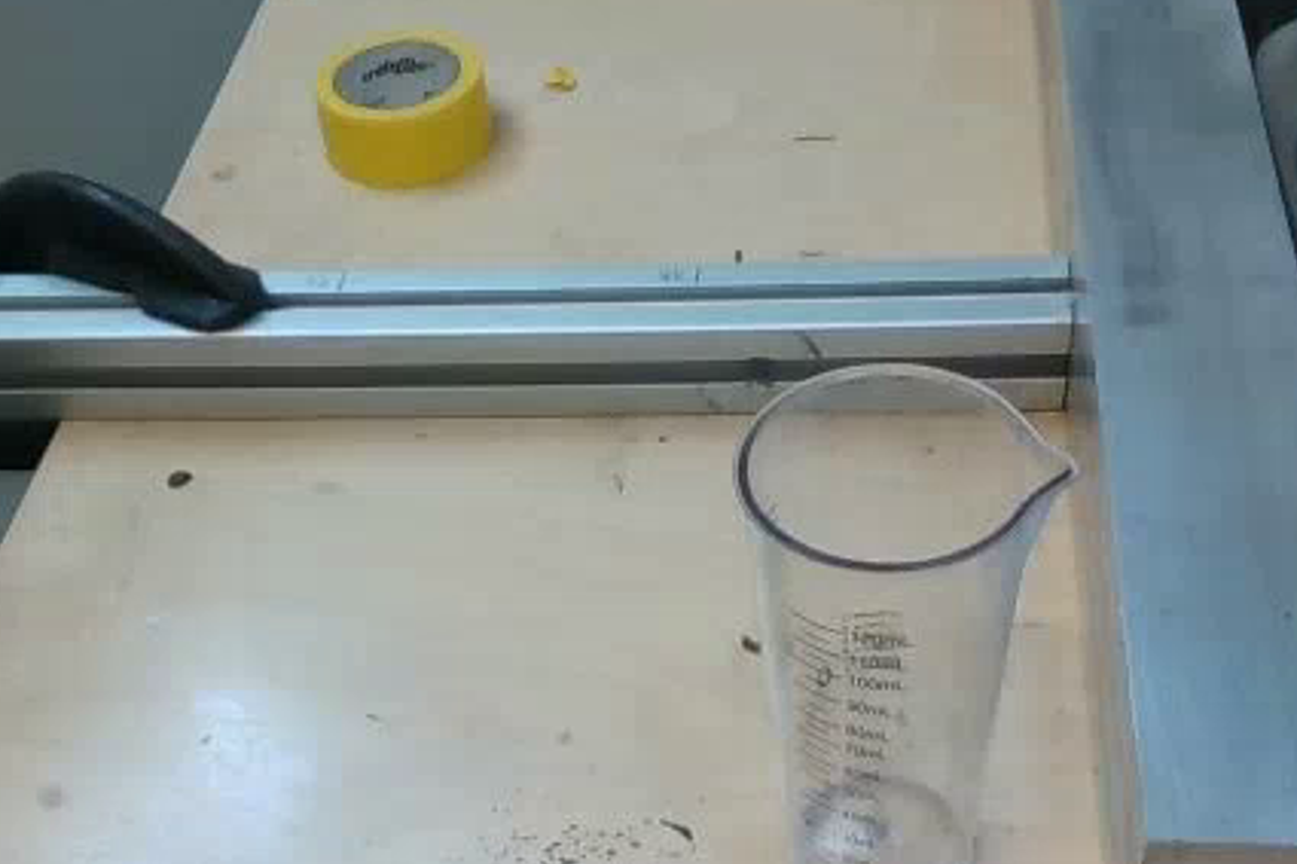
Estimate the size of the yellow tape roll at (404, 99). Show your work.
Actual size: about 5.2 cm
Edges: (323, 122), (486, 99)
Apparent size = sqrt((486 - 323)^2 + (122 - 99)^2) = 165 px
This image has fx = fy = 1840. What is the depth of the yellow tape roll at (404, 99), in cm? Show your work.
Distance from the camera = focal length * actual size / apparent size = 1840 * 5.2 / 165 = 58.0 cm
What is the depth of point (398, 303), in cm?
51.8
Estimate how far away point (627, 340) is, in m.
0.495
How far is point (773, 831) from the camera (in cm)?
40.7
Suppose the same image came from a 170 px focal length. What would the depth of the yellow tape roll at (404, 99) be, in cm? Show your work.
Distance from the camera = focal length * actual size / apparent size = 170 * 5.2 / 165 = 5.4 cm
